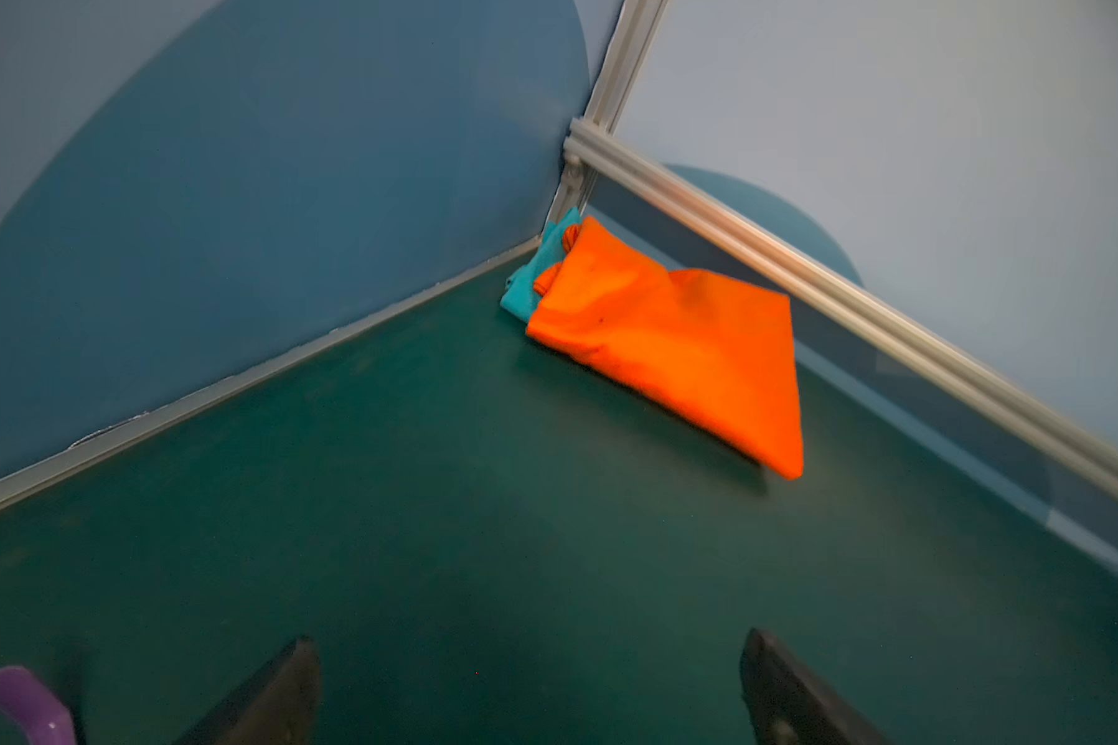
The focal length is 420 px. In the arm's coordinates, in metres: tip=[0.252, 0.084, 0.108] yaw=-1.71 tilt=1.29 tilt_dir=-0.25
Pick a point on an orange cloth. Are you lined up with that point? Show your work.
Orange cloth: pixel (685, 333)
Going straight down, the gripper lands at: (435, 725)
Offset right in the picture ≈ 0.144 m
Offset up in the picture ≈ 0.223 m
Picture right, in the arm's axes = (cos(yaw), sin(yaw)) = (cos(-1.71), sin(-1.71)) = (-0.139, -0.990)
Picture up, in the arm's axes = (-sin(yaw), cos(yaw)) = (0.990, -0.139)
Move = offset right × picture right + offset up × picture up = 0.144 × (-0.139, -0.990) + 0.223 × (0.990, -0.139) = (0.201, -0.174) m
New position = tip + move = (0.252, 0.084) + (0.201, -0.174) = (0.453, -0.090) m
Length of the move = √(0.201² + (-0.174)²) = 0.266 m
Lined up (within 0.02 m)? 0.266 ≥ 0.02, so no
